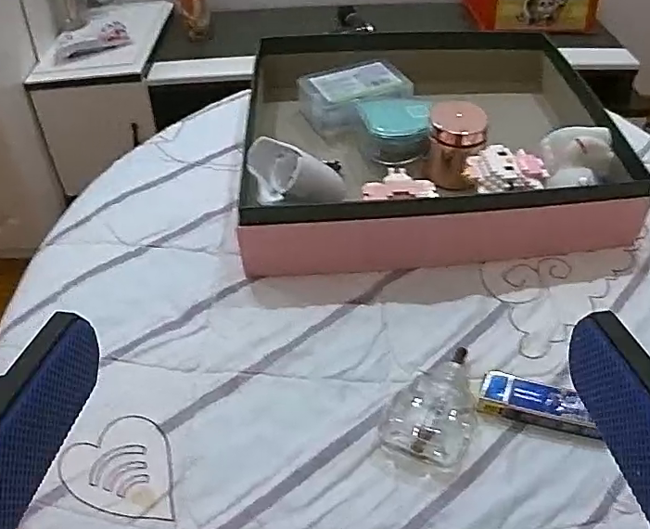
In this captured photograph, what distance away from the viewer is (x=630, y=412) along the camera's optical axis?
8.6 centimetres

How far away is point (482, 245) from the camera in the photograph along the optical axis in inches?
14.37

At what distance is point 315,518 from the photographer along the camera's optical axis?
0.264 m

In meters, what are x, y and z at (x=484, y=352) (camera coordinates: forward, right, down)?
(0.328, 0.093, 0.054)

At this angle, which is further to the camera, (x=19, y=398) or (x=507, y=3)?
(x=507, y=3)

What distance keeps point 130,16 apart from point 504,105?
114.0 centimetres

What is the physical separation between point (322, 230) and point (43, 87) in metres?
1.078

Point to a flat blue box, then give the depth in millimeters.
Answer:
[538, 405], 287 millimeters

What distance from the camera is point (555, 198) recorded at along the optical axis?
0.341 metres

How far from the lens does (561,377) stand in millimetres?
311

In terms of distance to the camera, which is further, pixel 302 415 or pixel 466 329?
pixel 466 329

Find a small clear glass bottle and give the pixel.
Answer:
[428,423]

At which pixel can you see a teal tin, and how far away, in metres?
(391, 128), 0.420 metres

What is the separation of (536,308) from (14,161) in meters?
1.148

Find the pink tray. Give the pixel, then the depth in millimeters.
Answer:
(436,242), 360 millimeters

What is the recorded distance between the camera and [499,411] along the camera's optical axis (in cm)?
29.7

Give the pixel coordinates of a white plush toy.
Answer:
(579, 159)

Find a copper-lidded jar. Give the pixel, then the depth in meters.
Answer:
[456, 145], 0.391 meters

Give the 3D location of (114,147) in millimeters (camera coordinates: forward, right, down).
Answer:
(1275, -502, -265)

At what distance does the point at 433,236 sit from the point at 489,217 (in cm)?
3.7

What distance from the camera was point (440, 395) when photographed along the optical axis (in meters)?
0.307

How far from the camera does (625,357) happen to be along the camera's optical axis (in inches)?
3.55

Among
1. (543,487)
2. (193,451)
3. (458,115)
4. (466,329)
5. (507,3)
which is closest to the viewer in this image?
(543,487)
